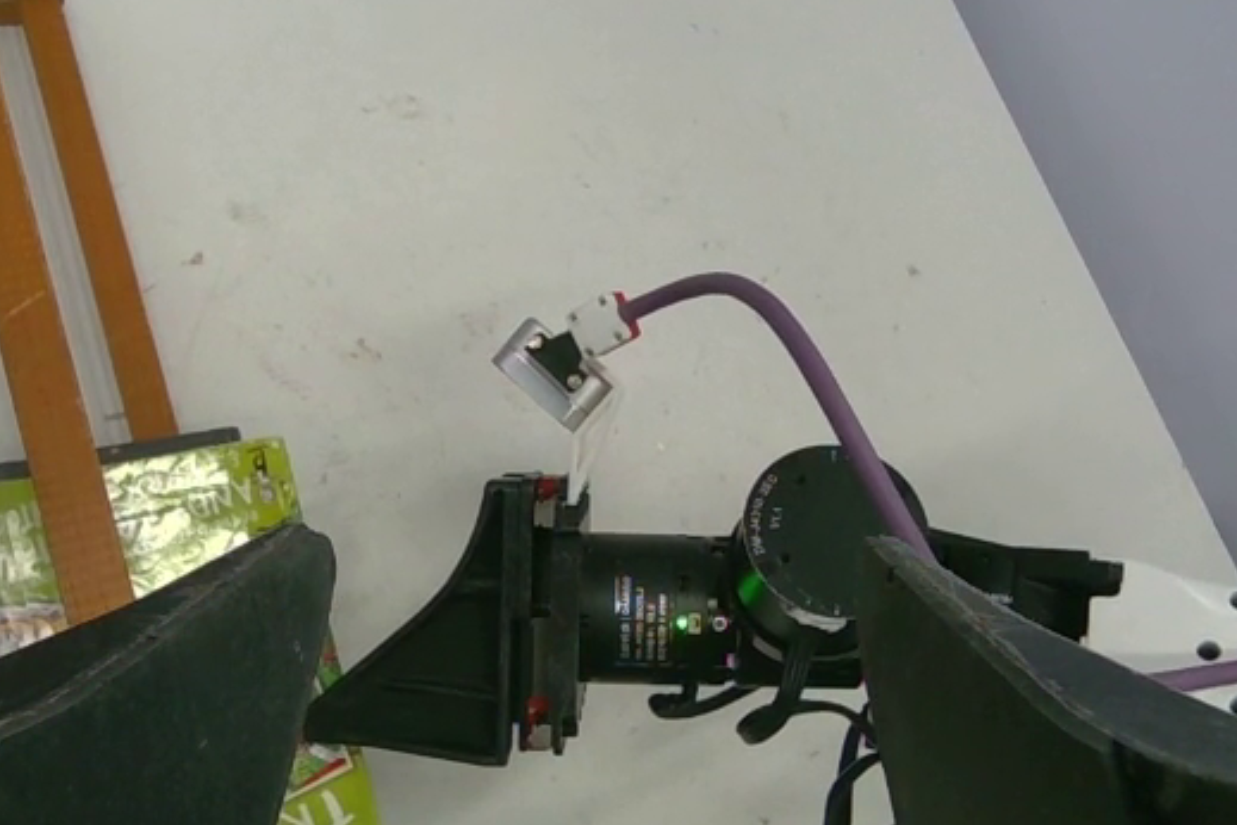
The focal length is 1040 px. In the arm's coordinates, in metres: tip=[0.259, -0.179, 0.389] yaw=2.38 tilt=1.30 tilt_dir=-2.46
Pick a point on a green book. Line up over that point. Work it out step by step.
Green book: pixel (191, 532)
Where the gripper would land: (263, 754)
Offset right in the picture ~ -0.049 m
Offset up in the picture ~ 0.068 m
Picture right, in the arm's axes = (cos(yaw), sin(yaw)) = (cos(2.38), sin(2.38)) = (-0.724, 0.690)
Picture up, in the arm's axes = (-sin(yaw), cos(yaw)) = (-0.690, -0.724)
Move = offset right * picture right + offset up * picture up = -0.049 * (-0.724, 0.690) + 0.068 * (-0.690, -0.724) = (-0.011, -0.083) m
Goal = tip + move = (0.259, -0.179) + (-0.011, -0.083) = (0.248, -0.262) m
Length of the move = sqrt((-0.011)**2 + (-0.083)**2) = 0.084 m
Lined up before the move (within 0.02 m)? 0.084 >= 0.02, so no
